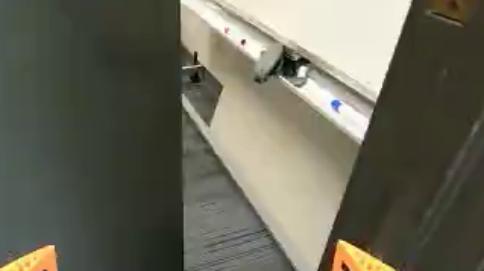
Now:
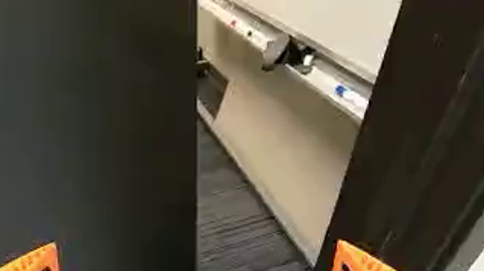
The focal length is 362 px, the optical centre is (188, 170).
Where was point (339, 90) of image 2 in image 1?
[334, 104]
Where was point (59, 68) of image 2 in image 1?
[25, 89]
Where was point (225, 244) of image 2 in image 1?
[215, 258]
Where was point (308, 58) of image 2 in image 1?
[303, 69]
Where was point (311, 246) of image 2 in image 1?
[308, 262]
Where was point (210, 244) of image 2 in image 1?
[199, 258]
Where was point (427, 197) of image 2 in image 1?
[430, 252]
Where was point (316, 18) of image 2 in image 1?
[311, 28]
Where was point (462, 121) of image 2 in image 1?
[473, 172]
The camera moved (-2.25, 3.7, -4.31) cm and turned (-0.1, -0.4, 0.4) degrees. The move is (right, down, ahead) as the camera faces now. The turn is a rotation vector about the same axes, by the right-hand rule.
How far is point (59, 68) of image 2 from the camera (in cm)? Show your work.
Match in image 1: (25, 89)
Lens distortion: small
Corrected for the turn = (25, 89) rotated by (0.1, 0.4, -0.4) degrees = (27, 90)
Parallax in x = 27 - 59 = -32 px
Pixels from centre = 27 - 188 = -161 px
Depth = (focal length · move right - pixels from centre · move ahead) / parallax = (362 · (-2.25) - (-161) · (-4.31)) / (-32) = (-814.5 - 693.91) / (-32) = -1508.41 / (-32) = 47.1 cm
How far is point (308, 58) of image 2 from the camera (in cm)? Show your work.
Match in image 1: (303, 69)
Lens distortion: small
Corrected for the turn = (303, 69) rotated by (0.1, 0.4, -0.4) degrees = (305, 67)
Parallax in y = 67 - 58 = 9 px, too small to triangulate
Depth by eye ≈ 90.1 cm
